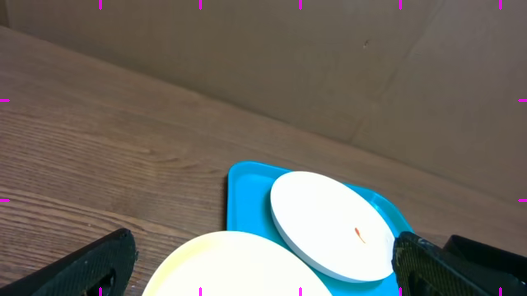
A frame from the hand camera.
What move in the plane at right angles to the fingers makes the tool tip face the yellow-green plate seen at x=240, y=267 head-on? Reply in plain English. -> Shift it 2.3 cm to the left and 14.0 cm down.
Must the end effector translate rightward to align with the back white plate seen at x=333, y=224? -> Yes
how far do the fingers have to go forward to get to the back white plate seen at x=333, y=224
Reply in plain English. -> 22.5 cm.
